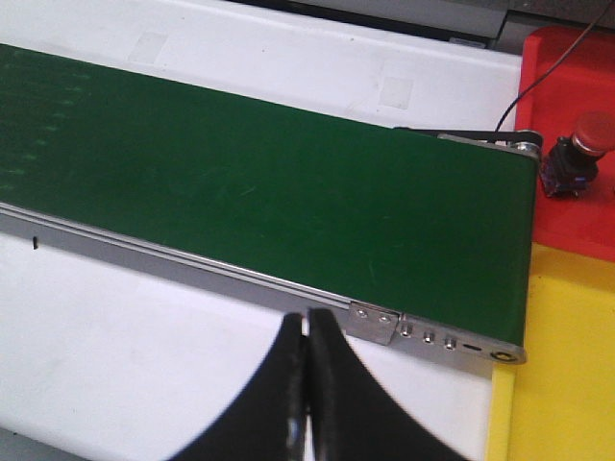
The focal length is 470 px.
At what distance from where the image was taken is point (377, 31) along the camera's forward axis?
0.537m

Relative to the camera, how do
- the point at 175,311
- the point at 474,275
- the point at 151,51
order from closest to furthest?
1. the point at 474,275
2. the point at 175,311
3. the point at 151,51

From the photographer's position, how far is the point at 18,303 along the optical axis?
1.278 feet

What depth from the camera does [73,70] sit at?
0.417 m

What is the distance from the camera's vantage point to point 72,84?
40.9cm

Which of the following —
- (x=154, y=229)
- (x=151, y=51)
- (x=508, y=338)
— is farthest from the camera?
(x=151, y=51)

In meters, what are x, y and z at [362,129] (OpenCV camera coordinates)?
(0.047, -0.072, 0.379)

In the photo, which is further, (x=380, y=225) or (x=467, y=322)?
(x=380, y=225)

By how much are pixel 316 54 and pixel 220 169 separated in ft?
0.747

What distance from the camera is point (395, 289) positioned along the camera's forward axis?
12.39 inches

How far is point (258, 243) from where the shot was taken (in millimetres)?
333

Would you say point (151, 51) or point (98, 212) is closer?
point (98, 212)

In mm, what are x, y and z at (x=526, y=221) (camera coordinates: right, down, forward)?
(157, 1, 338)

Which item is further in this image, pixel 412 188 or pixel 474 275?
pixel 412 188

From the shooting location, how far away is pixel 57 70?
418 millimetres

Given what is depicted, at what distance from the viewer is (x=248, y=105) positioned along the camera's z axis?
39.4 cm

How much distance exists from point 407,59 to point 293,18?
0.465 ft

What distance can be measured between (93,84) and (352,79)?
0.252 meters

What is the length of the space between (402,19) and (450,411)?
1.343 feet

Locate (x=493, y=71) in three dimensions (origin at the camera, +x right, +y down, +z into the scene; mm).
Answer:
(200, -156, 504)

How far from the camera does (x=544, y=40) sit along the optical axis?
18.98 inches

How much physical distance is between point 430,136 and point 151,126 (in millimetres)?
223

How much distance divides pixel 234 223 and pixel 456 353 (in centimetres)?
19.5
